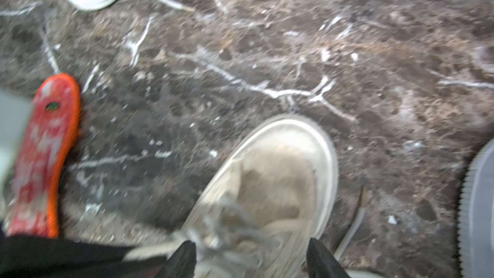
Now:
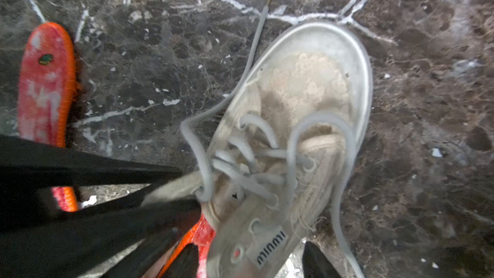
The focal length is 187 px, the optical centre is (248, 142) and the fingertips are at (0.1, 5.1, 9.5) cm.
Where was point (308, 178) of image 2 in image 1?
[274, 256]
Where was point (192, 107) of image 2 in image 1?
[181, 161]
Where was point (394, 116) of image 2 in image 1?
[356, 183]
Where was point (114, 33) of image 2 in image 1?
[119, 88]
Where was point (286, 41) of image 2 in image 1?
[268, 132]
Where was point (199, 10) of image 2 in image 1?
[195, 77]
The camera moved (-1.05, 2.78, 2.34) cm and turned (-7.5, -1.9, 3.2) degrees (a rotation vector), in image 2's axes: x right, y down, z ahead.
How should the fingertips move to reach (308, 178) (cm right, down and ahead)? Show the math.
Match in image 1: (274, 256)
Lens distortion: small, but non-square pixels can throw off triangulation
Depth ≈ 11.5 cm
Right of the camera = (x - centre x) × depth / focal length = (308 - 248) × 11.5 / 187 = 3.7 cm
Down from the camera = (y - centre y) × depth / focal length = (178 - 142) × 11.5 / 187 = 2.2 cm
From the fingertips = (right, down, depth) - fingertips = (3.7, 2.2, 11.5) - (0.1, 5.1, 9.5) = (3.6, -2.9, 2.0) cm
Is that point where the fingertips would close? no
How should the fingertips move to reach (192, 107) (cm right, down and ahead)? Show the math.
Match in image 1: (181, 161)
Lens distortion: small, but non-square pixels can throw off triangulation
Depth ≈ 18.4 cm
Right of the camera ≈ -5.5 cm
Down from the camera ≈ -3.2 cm
From the fingertips = (right, down, depth) - fingertips = (-5.5, -3.2, 18.4) - (0.1, 5.1, 9.5) = (-5.6, -8.3, 8.9) cm
Is that point where the fingertips would close? no
